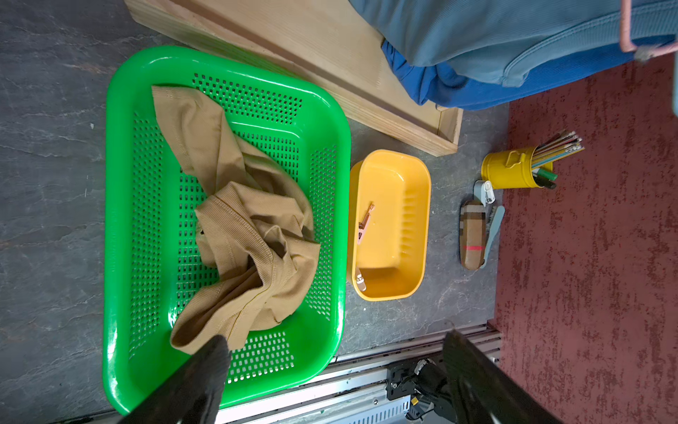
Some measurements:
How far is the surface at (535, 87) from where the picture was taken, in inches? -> That's 12.5 inches.
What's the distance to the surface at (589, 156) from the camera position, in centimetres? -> The camera is 55.8 centimetres from the surface at (589, 156).
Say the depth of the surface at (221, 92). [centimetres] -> I'd say 30.1 centimetres.
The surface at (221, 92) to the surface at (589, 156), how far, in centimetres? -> Around 78.5 centimetres, point to point.
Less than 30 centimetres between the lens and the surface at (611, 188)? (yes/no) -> no
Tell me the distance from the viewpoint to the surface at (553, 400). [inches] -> Roughly 23.0 inches from the viewpoint.
